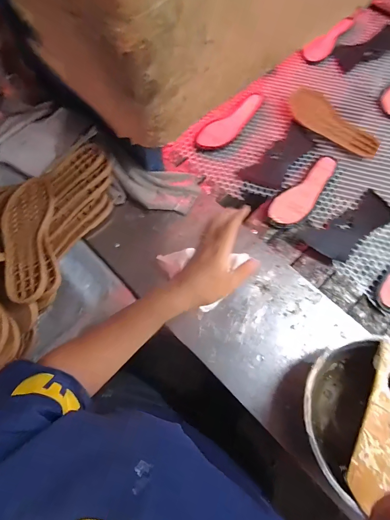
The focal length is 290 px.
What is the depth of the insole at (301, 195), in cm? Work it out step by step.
Edges: (268, 221), (336, 162)
Real size ~ 19.3 cm
Size in pixels = sqrt((336 - 268)**2 + (221 - 162)**2) = 90 px
Distance = focal length * real size / size in pixels = 290 * 19.3 / 90 = 62.2 cm
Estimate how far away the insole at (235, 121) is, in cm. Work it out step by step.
Edges: (195, 145), (262, 100)
Real size ~ 19.6 cm
Size in pixels = sqrt((262 - 195)**2 + (145 - 100)**2) = 81 px
Distance = focal length * real size / size in pixels = 290 * 19.6 / 81 = 70.2 cm
